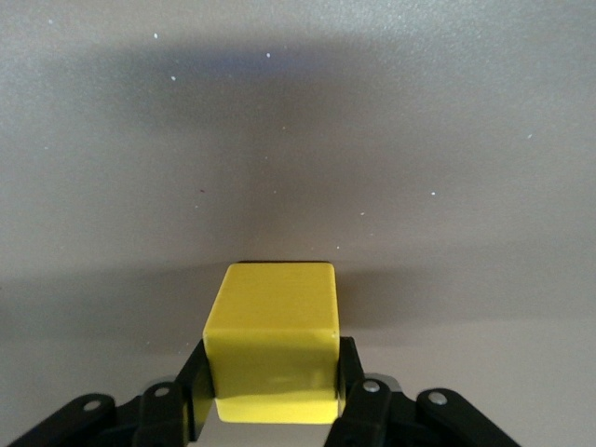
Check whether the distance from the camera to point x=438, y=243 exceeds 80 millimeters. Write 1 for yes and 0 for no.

1

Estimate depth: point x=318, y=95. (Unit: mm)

~147 millimeters

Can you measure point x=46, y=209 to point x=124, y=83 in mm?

~80 millimeters

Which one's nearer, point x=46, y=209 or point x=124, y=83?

point x=124, y=83

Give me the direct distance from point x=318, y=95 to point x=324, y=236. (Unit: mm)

~64 millimeters

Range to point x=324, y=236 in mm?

~174 millimeters

